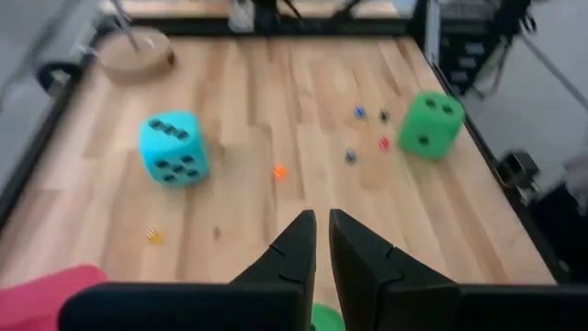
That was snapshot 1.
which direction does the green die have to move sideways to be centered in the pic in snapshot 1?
left

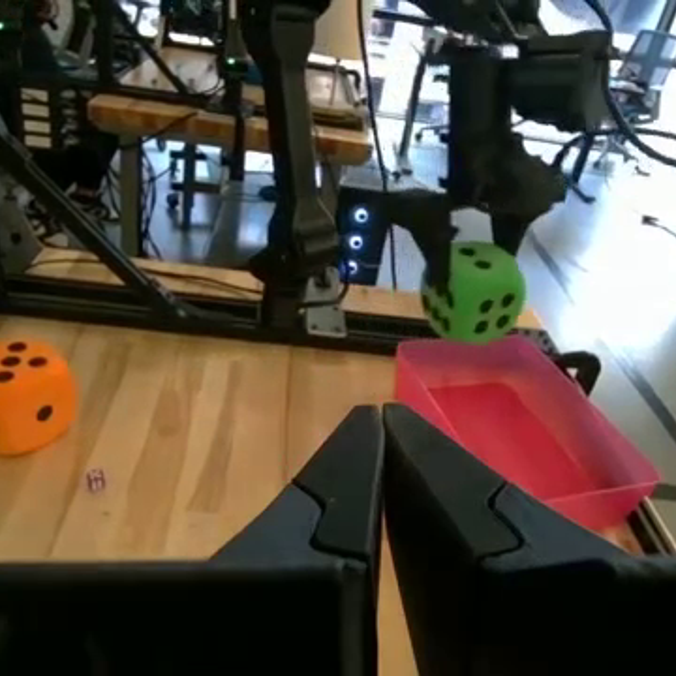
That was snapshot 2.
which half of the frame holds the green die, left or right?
right

